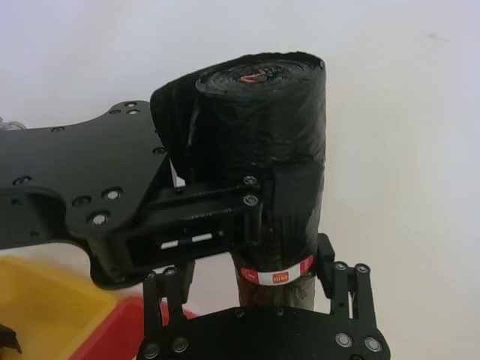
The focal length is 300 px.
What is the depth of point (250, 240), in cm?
9.7
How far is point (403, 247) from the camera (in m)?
0.245
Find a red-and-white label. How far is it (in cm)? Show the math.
Position in the image: (276, 276)
Endpoints: (246, 279), (310, 267)
Size in pixels = √((310 − 246)² + (279 − 267)²) = 65 px
True size ≈ 3.1 cm
Depth = focal length × true size ÷ size in pixels = 300 × 3.1 ÷ 65 = 14.3 cm
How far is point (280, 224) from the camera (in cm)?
11.0
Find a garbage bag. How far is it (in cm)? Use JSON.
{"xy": [262, 150], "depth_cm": 9.4}
